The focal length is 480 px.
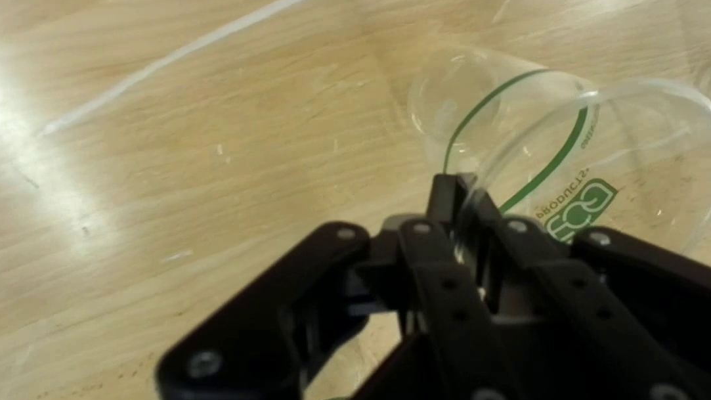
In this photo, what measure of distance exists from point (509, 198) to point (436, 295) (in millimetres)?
174

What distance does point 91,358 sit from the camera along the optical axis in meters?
0.272

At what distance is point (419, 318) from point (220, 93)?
0.570ft

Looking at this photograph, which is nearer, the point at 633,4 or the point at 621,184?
the point at 633,4

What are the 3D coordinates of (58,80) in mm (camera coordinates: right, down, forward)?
(-135, -55, 226)

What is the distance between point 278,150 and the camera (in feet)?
0.790

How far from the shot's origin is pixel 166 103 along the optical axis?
9.09 inches

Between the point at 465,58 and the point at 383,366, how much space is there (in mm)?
183

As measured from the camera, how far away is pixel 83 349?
0.885 feet

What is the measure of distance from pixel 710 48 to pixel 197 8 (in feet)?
0.823

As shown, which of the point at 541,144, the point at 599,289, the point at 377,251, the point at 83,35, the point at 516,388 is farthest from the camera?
the point at 541,144

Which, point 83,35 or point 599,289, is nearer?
point 599,289

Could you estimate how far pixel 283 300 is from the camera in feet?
0.323

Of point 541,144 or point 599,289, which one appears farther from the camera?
point 541,144

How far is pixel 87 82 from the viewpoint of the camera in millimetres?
226

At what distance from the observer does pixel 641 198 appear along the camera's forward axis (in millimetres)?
256

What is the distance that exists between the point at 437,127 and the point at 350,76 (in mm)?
50

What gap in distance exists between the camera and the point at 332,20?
0.730 ft

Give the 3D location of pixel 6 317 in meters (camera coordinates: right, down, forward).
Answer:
(-0.182, 0.061, 0.262)

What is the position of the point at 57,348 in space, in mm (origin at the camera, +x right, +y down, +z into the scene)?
(-160, 80, 269)

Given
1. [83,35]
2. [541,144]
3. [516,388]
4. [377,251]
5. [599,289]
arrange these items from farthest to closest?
[541,144]
[83,35]
[377,251]
[599,289]
[516,388]

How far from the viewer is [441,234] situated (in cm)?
12.4

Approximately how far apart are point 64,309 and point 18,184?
0.070 m
